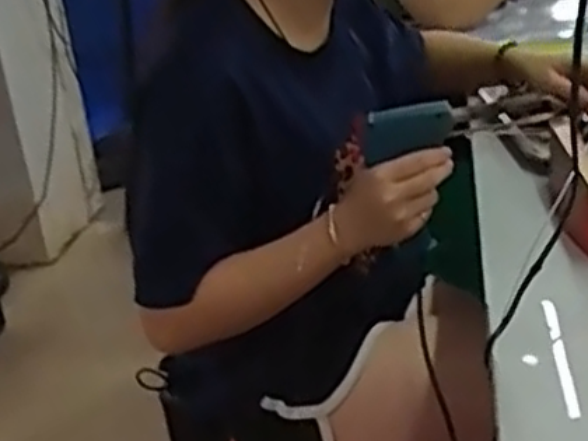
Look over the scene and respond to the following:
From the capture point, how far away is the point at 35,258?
2829 millimetres

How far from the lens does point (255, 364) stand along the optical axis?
3.428ft

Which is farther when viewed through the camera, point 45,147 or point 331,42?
point 45,147

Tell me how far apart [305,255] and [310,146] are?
0.118 m

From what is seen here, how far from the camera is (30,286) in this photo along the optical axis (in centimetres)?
269.6

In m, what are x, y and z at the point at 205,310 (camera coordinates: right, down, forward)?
(-0.086, 0.088, 0.925)

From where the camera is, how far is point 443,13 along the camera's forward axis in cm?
164.2

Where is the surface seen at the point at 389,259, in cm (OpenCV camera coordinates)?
(11.2, 4.6, 108.8)

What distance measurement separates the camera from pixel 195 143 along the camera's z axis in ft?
2.954

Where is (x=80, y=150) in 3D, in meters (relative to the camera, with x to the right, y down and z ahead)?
(-0.591, -0.195, 2.679)

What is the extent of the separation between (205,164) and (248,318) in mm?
157

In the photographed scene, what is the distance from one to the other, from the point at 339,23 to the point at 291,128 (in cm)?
16.1

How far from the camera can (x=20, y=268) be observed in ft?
9.386

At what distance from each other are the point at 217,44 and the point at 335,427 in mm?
415

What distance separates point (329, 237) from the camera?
34.42 inches

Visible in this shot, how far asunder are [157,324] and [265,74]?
27.1 cm

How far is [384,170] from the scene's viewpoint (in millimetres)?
833

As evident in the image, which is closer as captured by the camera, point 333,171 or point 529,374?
point 529,374

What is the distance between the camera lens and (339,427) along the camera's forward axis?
0.994 meters

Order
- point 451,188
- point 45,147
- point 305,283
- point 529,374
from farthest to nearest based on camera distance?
point 45,147, point 451,188, point 305,283, point 529,374

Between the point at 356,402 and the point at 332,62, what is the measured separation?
0.357 m

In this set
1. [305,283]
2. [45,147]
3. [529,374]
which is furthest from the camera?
[45,147]

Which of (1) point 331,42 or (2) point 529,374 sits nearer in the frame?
(2) point 529,374
